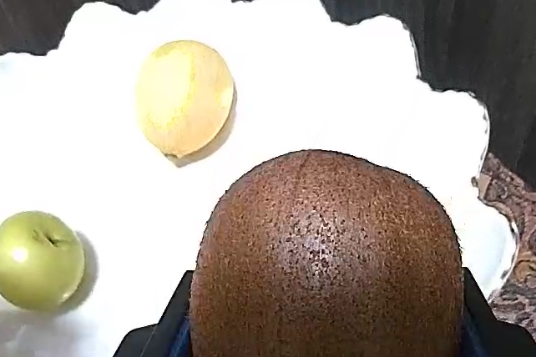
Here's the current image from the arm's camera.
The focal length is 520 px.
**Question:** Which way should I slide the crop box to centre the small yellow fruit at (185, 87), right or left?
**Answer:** left

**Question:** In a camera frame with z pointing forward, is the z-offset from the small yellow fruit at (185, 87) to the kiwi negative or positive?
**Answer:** negative

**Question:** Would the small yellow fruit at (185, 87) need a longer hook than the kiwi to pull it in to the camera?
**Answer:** yes

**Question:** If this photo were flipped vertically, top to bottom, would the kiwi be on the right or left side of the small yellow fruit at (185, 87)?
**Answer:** right

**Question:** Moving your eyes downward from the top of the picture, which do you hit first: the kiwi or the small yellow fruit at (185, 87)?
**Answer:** the small yellow fruit

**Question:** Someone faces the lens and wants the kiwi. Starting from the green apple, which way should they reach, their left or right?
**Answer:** left

